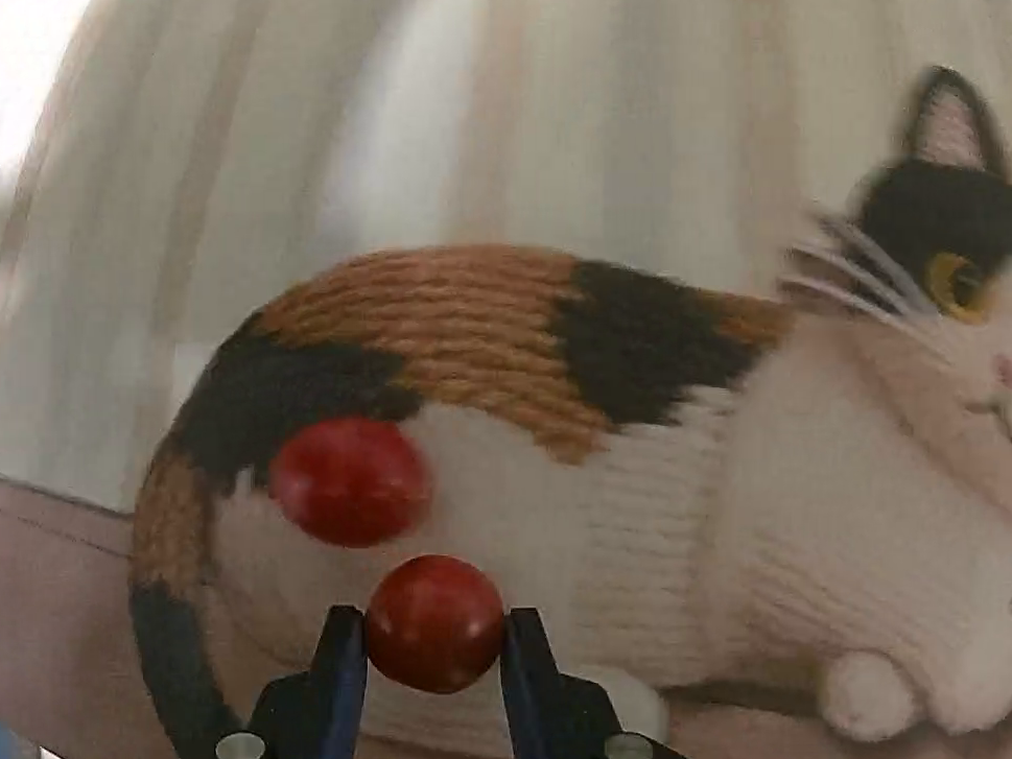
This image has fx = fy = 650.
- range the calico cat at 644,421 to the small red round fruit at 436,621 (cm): 5.9
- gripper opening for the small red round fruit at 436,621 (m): 0.024
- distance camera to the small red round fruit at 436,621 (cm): 10.7
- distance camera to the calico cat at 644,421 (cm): 12.6
